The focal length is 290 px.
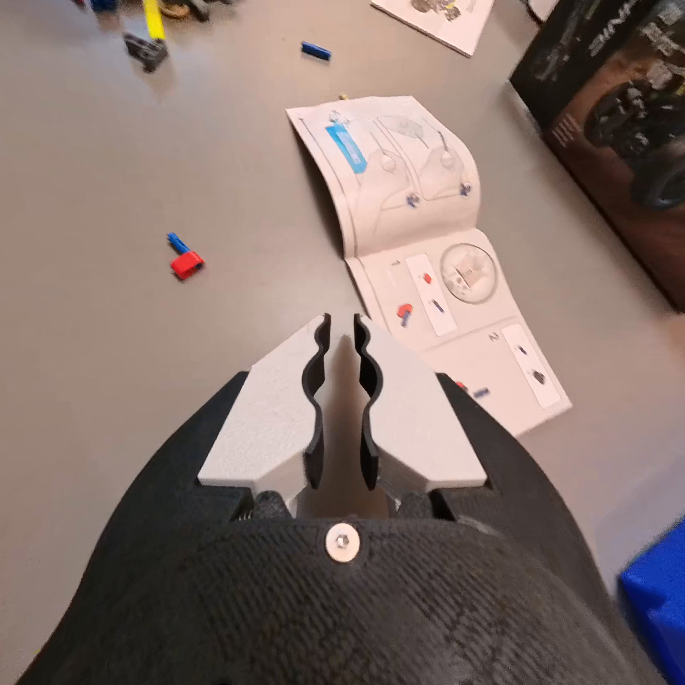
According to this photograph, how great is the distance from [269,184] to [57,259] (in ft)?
0.398

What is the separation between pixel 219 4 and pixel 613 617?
1.251ft

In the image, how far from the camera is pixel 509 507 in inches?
2.31

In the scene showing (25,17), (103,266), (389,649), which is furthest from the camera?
(25,17)

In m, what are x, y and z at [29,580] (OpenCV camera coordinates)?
(-0.120, 0.091, 0.110)

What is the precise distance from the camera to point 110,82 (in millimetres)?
184

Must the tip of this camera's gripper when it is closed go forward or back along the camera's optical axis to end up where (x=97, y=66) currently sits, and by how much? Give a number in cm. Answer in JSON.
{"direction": "forward", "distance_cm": 3.2}

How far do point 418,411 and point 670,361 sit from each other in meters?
0.257

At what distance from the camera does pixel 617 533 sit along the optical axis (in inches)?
6.48

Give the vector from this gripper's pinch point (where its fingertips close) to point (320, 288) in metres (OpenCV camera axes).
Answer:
(-0.013, -0.018, 0.020)

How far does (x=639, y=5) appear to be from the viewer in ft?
0.604

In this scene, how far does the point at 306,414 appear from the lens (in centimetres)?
7.9

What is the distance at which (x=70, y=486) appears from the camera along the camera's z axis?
12.1 centimetres

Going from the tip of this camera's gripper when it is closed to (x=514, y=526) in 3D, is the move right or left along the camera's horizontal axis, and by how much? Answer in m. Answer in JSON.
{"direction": "right", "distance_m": 0.033}

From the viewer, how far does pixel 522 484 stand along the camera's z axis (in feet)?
0.206

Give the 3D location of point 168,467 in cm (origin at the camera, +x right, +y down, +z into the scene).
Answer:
(-3.9, 2.8, 6.5)

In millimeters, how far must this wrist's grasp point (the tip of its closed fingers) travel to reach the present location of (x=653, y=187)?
253

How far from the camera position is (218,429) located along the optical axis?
7.4 cm

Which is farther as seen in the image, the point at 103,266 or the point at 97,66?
the point at 97,66

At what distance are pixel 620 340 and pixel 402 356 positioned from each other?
208 mm

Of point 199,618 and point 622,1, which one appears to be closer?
point 199,618

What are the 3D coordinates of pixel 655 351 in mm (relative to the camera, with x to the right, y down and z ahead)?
(230, 6, 211)

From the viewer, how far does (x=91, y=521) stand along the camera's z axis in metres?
0.119

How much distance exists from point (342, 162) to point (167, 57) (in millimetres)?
148

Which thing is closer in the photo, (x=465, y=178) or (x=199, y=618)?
(x=199, y=618)

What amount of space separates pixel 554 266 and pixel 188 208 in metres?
0.256

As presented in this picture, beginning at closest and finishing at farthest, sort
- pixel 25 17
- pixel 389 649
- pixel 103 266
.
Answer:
1. pixel 389 649
2. pixel 103 266
3. pixel 25 17
